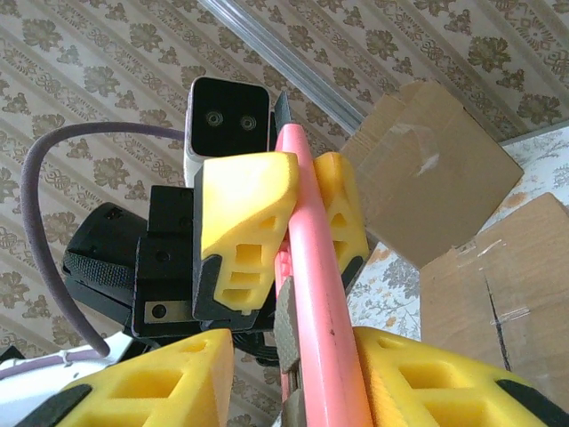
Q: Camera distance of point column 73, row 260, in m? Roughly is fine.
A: Maybe 0.21 m.
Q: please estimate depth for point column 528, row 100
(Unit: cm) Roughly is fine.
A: Roughly 60 cm.
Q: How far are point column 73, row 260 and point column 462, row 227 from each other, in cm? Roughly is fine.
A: Roughly 54 cm in a straight line.
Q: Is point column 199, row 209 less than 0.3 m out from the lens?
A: Yes
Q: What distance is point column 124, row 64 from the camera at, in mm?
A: The camera is 744 mm from point column 124, row 64.
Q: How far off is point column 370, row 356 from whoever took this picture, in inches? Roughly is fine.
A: About 3 in.
